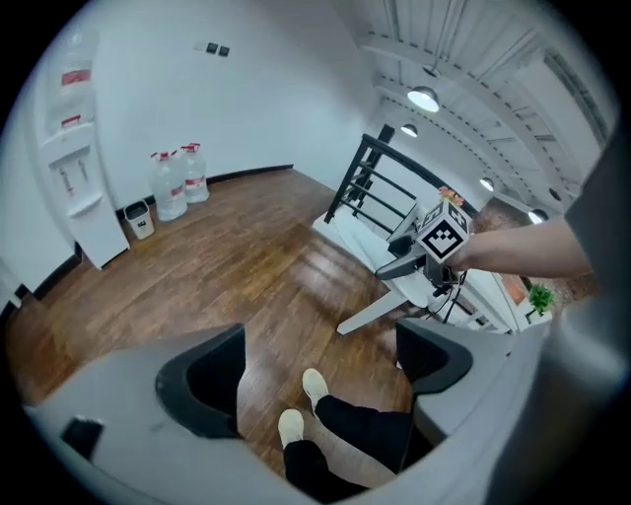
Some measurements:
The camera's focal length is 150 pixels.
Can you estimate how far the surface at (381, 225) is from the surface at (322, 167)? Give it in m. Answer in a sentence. The straight-line distance between the surface at (322, 167) and the surface at (381, 225) is 2.60 m.
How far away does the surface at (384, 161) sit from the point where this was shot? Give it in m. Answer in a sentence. The distance from the camera to the surface at (384, 161) is 4.86 m.
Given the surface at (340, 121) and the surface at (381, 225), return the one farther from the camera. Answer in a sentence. Measured from the camera, the farther of the surface at (340, 121) and the surface at (381, 225) is the surface at (340, 121).
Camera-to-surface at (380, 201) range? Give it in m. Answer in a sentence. In camera coordinates, the surface at (380, 201) has a depth of 1.21 m.
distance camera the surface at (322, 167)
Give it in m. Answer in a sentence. Looking through the camera, the surface at (322, 167) is about 3.20 m away.
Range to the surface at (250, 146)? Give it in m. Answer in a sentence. The distance from the camera to the surface at (250, 146) comes out to 1.64 m.
